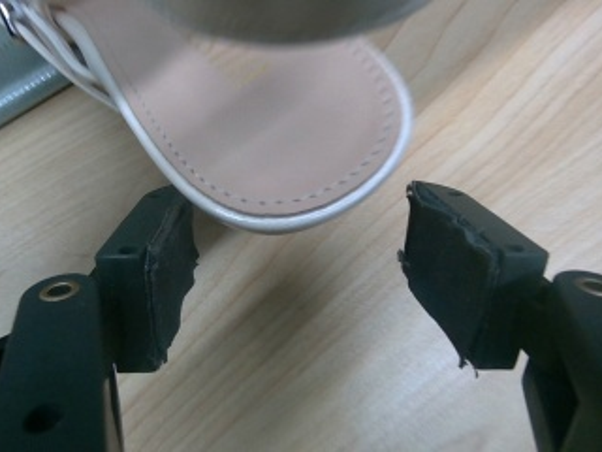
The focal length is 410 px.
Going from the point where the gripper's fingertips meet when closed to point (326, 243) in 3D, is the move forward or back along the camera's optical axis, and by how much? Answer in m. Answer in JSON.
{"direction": "forward", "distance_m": 0.034}

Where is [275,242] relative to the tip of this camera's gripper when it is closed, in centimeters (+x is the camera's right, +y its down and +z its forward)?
(-0.6, 1.0, 3.2)

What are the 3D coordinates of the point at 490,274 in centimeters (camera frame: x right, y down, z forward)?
(3.5, 0.9, 7.8)

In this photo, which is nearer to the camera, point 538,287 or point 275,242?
point 538,287

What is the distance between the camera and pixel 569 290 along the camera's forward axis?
2.82 inches

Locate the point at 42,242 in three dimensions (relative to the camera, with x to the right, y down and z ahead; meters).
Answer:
(-0.088, 0.005, 0.133)

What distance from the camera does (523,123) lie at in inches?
6.31

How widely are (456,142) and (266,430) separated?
4.73 inches

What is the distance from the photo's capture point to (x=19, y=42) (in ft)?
0.481

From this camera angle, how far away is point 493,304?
7.9 centimetres

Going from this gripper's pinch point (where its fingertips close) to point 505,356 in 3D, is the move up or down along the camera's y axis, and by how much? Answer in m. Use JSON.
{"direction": "down", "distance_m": 0.030}

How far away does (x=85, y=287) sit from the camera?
0.069 meters

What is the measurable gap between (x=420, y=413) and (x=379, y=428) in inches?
0.55

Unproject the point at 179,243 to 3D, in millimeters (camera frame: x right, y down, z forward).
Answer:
(-28, 4, 91)

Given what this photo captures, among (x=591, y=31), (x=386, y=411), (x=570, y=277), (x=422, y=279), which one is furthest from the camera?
(x=591, y=31)

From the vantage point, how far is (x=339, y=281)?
13.9cm

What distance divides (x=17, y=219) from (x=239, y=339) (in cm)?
8.7

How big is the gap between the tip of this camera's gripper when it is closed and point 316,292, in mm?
40

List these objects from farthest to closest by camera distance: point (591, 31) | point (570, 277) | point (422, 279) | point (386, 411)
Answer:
1. point (591, 31)
2. point (386, 411)
3. point (422, 279)
4. point (570, 277)

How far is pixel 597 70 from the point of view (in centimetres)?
16.9

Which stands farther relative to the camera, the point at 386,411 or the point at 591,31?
the point at 591,31

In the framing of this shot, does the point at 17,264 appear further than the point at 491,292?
Yes

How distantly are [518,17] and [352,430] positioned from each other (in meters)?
0.172

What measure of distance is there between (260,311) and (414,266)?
0.175 feet

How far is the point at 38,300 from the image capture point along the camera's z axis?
0.065 meters

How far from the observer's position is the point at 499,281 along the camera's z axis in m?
0.077

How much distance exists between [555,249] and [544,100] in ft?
0.193
